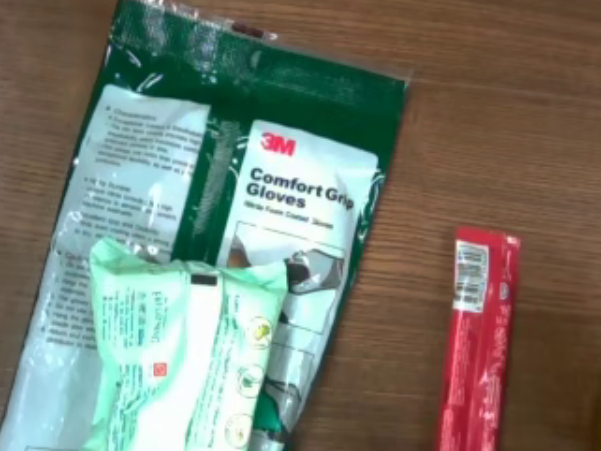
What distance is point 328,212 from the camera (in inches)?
10.74

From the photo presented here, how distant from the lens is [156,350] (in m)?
0.237

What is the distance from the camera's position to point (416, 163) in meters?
0.295

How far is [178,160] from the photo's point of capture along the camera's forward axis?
10.57 inches

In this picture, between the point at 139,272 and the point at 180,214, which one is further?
the point at 180,214

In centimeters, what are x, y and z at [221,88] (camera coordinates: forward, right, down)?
(27.8, -3.6, -6.3)

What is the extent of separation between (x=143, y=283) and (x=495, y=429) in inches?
6.68

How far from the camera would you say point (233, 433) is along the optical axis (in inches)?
9.39

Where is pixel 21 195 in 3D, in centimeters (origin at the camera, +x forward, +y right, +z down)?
(27.4, -12.6, -1.4)

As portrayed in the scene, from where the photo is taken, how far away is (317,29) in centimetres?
29.4

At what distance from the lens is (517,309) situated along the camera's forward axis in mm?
295

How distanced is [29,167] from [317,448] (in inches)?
7.19

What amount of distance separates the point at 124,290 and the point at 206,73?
0.351 ft

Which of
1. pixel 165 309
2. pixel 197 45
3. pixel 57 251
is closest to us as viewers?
pixel 165 309

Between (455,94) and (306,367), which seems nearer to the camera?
(306,367)

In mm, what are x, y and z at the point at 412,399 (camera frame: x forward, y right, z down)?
(286, 52, 81)

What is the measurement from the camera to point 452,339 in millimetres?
282

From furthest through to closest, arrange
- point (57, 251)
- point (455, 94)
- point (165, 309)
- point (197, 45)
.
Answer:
point (455, 94) > point (197, 45) > point (57, 251) > point (165, 309)

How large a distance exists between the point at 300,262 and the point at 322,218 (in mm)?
22

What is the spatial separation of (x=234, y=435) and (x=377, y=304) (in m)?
0.090

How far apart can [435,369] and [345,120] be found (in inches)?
4.91

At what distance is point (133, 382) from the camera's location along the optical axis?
237mm

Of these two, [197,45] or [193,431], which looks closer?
[193,431]
